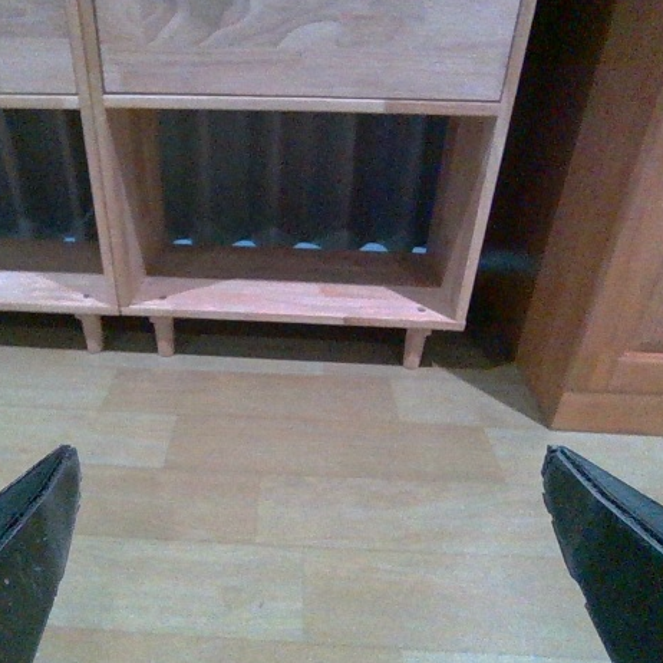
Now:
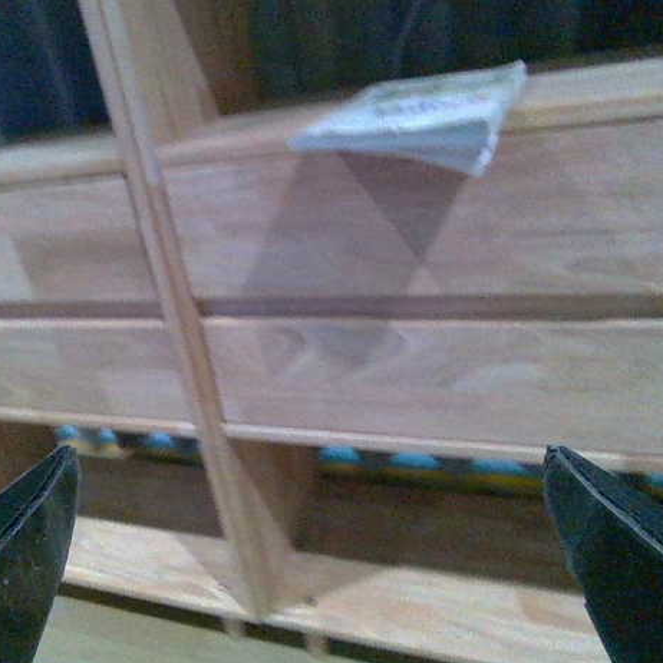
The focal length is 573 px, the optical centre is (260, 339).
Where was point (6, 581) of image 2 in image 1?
on the gripper
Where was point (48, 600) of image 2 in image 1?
on the gripper
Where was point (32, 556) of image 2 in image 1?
on the gripper
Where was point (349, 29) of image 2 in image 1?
out of view
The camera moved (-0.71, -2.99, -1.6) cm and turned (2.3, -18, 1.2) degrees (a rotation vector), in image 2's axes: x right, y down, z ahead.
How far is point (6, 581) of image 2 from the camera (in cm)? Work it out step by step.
Same point in image 1: it moves with the camera, so can't triangulate
Depth ≈ 7.7 cm
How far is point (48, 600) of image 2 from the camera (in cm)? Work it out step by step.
Same point in image 1: it moves with the camera, so can't triangulate
Depth ≈ 9.0 cm
